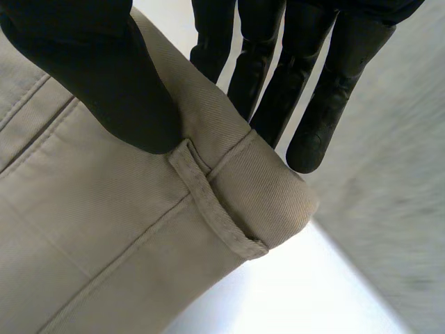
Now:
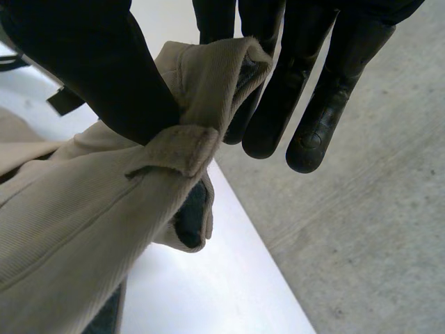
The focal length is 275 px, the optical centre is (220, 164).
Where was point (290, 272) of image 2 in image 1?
[341, 238]
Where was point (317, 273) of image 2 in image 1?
[380, 234]
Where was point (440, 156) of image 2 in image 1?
out of view
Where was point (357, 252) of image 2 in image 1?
[438, 198]
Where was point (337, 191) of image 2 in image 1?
[394, 122]
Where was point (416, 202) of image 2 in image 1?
out of view
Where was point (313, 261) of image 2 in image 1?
[372, 219]
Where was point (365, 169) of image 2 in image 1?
[433, 83]
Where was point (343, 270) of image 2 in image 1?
[418, 224]
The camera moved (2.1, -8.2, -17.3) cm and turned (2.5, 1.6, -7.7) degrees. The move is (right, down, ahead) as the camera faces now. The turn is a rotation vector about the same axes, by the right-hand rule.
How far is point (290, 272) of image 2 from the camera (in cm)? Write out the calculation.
In image 1: (341, 238)
Lens distortion: small
Corrected for the turn = (341, 238) rotated by (-2.5, -1.6, 7.7) degrees = (322, 265)
Disparity in x = 322 - 290 = 32 px
Pixels from centre = 322 - 220 = 102 px
Depth = (focal length * move right - pixels from centre * move ahead) / disparity = (275 * 2.1 - 102 * (-17.3)) / 32 = (577.5 - (-1764.6)) / 32 = 2342.1 / 32 = 73.2 cm
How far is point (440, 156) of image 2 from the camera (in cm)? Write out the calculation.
In image 1: out of view, so can't triangulate
Depth by eye ~ 58.1 cm
